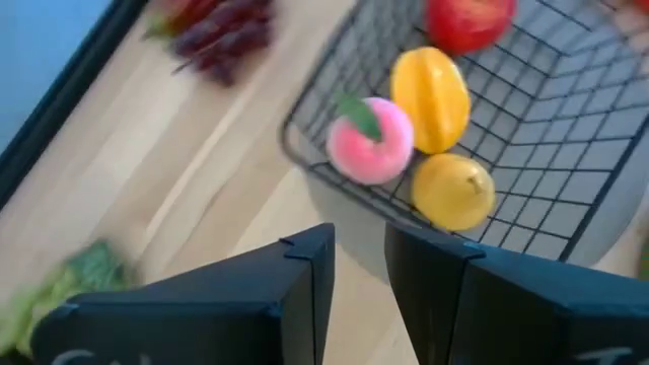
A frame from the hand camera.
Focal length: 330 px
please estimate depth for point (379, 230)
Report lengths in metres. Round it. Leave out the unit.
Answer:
0.36
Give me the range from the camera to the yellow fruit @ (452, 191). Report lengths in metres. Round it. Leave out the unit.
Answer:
0.29
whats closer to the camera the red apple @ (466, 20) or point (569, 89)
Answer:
red apple @ (466, 20)
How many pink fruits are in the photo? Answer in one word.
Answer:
One
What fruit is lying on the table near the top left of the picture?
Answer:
a bunch of grapes
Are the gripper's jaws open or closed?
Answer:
open
